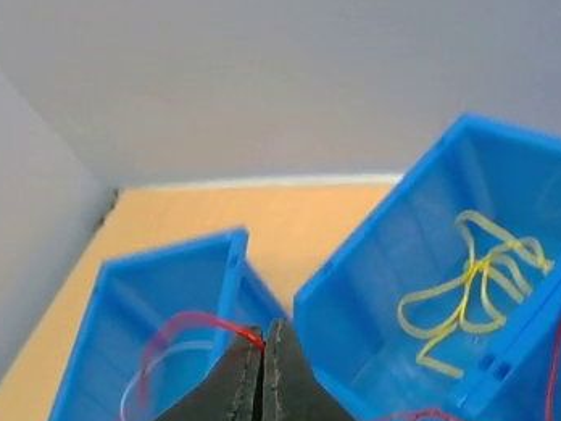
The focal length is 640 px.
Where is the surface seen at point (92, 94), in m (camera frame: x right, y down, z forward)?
(-0.218, -0.134, 0.755)

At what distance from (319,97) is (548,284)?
0.315m

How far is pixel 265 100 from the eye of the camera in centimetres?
65.4

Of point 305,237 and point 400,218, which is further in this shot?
point 305,237

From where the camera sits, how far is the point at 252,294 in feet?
1.709

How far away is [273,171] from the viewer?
29.08 inches

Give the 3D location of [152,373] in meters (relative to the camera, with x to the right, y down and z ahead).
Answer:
(-0.120, 0.153, 0.589)

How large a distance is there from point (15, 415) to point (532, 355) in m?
0.539

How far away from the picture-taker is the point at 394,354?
509mm

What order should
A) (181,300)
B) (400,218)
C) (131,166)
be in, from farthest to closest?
1. (131,166)
2. (181,300)
3. (400,218)

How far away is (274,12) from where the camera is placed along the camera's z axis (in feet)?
1.833

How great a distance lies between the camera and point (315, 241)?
0.647m

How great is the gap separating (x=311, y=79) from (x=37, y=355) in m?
0.431

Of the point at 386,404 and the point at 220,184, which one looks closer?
the point at 386,404

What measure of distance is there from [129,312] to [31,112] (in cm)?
36.5

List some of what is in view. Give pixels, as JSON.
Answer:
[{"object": "thin red cable", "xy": [202, 318]}]

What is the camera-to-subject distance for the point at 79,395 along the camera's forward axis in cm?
50.1

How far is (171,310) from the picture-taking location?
60.7 cm
